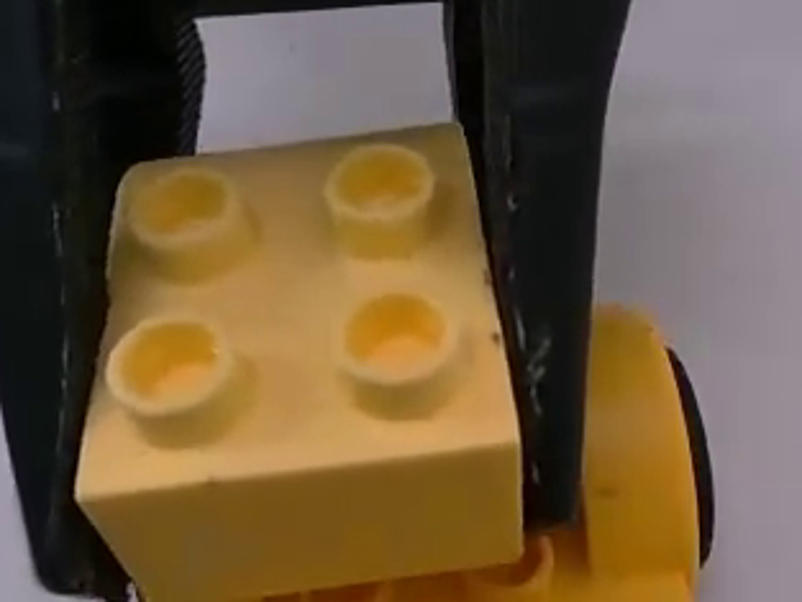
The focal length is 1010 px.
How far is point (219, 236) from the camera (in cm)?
8.2
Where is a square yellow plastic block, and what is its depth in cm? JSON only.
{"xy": [301, 413], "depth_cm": 7.8}
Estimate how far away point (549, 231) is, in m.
0.081
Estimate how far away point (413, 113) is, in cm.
19.4
